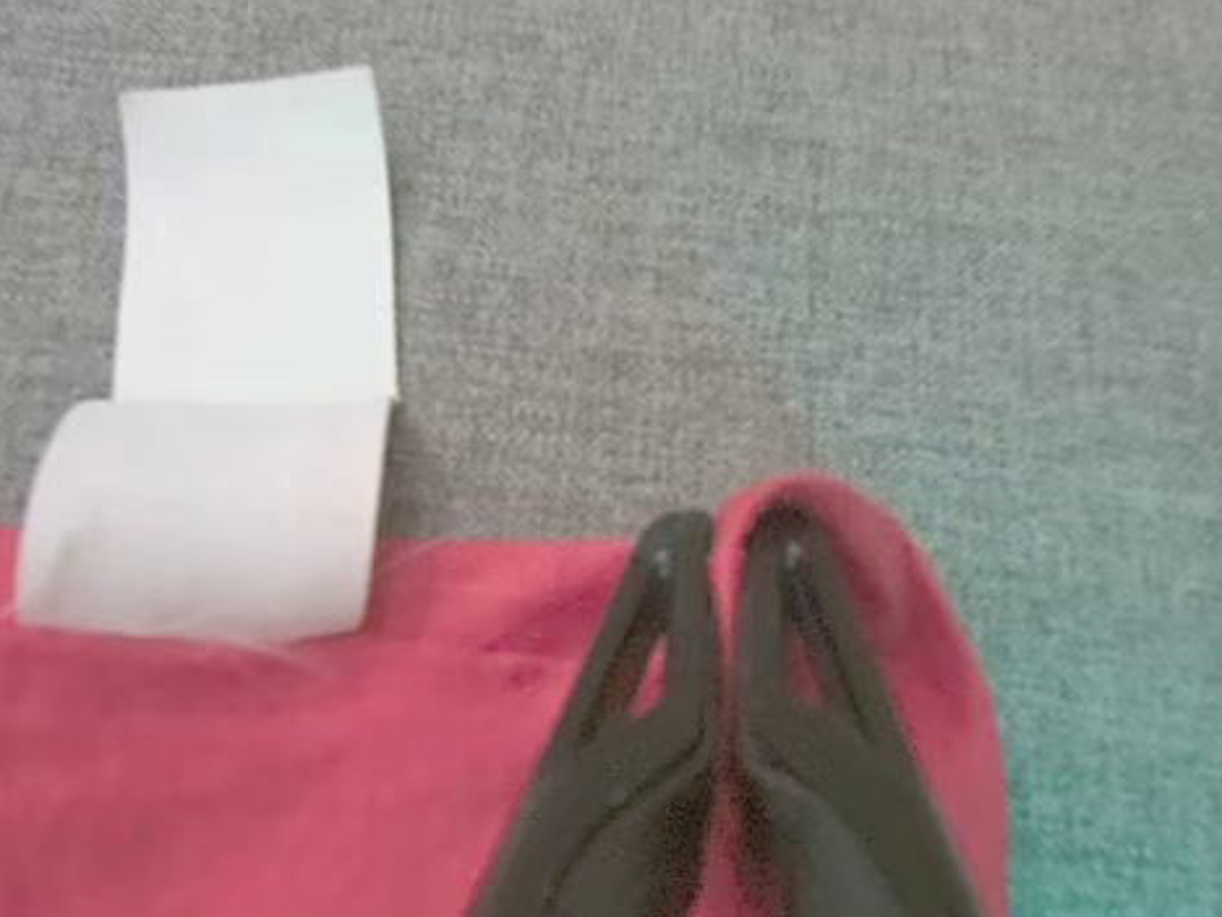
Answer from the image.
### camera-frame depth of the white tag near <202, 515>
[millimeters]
I'd estimate 106mm.

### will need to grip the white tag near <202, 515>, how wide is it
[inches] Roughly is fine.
Something like 1in.

